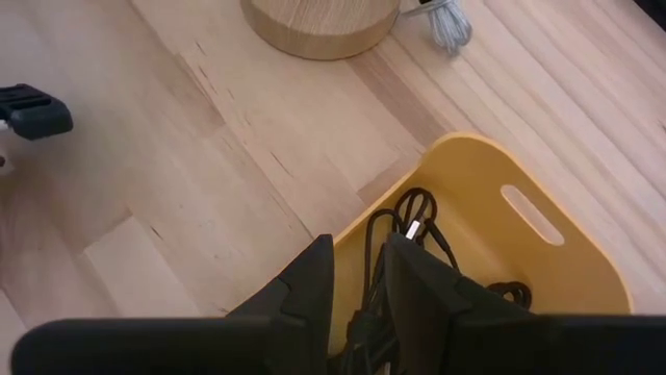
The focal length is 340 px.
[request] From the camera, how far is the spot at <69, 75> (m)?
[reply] In camera coordinates, the spot at <69, 75> has a depth of 0.260 meters.
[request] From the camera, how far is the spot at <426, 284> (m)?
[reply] In camera coordinates, the spot at <426, 284> has a depth of 0.073 meters.
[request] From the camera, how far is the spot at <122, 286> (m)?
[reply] In camera coordinates, the spot at <122, 286> has a depth of 0.231 meters.
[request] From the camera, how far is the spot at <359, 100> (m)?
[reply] In camera coordinates, the spot at <359, 100> has a depth of 0.278 meters.
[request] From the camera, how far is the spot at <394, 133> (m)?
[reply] In camera coordinates, the spot at <394, 133> has a depth of 0.275 meters.
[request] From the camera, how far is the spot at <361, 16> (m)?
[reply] In camera coordinates, the spot at <361, 16> has a depth of 0.257 meters.
